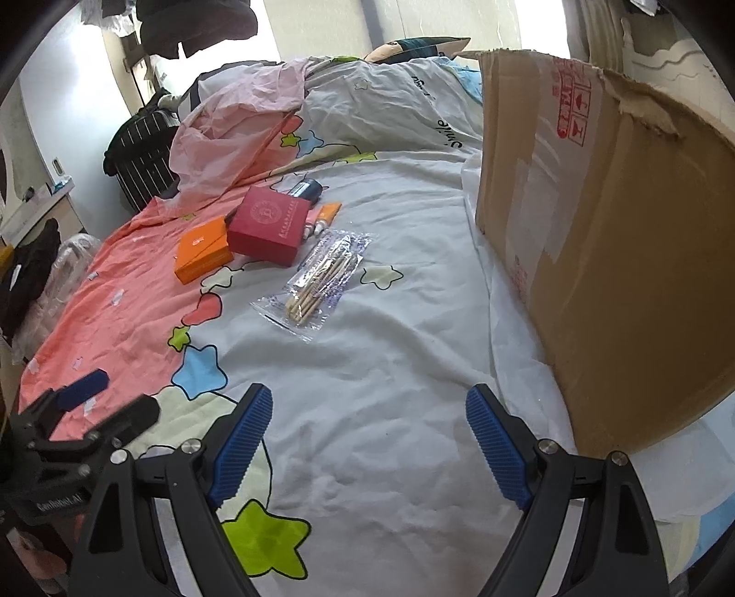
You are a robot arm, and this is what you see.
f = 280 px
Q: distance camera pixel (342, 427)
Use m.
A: 0.159 m
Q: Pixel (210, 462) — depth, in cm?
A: 6.5 cm
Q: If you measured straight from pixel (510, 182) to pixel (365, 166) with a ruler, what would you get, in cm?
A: 29.1 cm
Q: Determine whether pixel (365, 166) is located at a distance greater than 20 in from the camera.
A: No
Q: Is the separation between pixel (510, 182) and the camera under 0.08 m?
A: No
